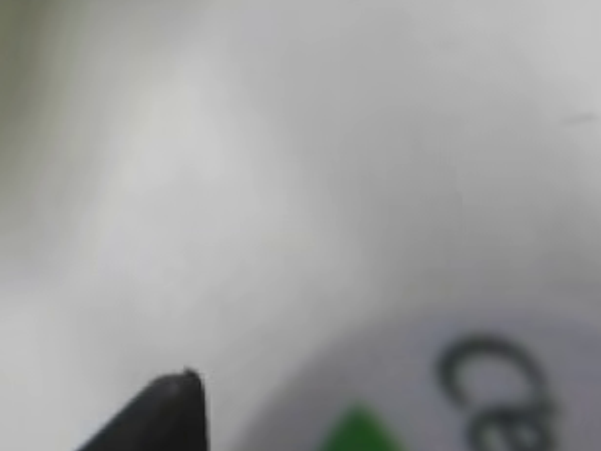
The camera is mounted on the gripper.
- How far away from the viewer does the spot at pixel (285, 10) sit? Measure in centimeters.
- roughly 21.9cm
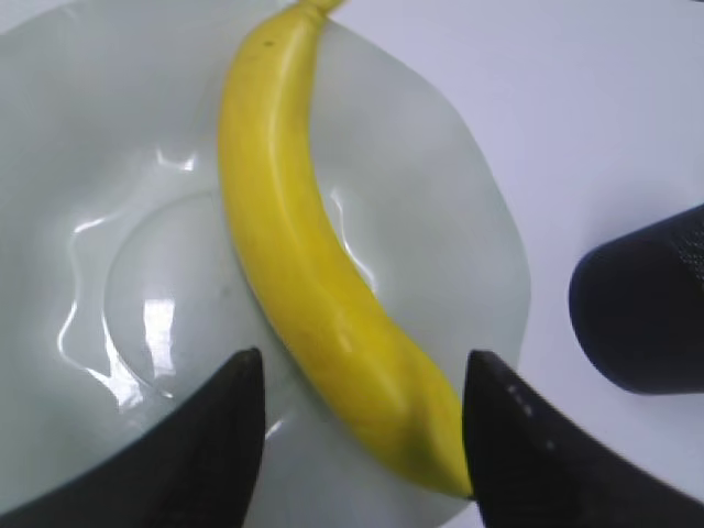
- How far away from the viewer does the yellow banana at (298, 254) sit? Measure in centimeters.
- roughly 19.2cm
